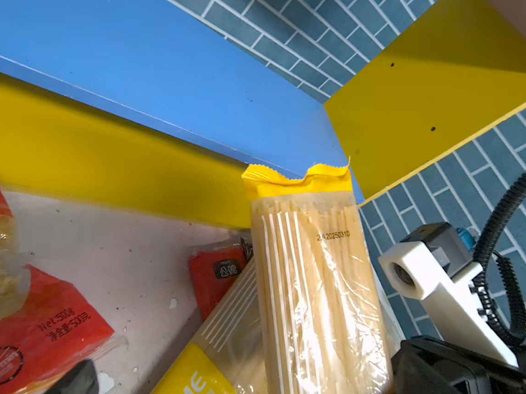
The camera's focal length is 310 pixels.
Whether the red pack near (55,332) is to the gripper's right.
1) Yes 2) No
2
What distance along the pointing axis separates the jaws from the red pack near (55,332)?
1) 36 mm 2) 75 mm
2
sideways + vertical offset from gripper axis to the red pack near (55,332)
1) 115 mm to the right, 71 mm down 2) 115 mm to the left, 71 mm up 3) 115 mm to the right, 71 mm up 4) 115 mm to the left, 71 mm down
4
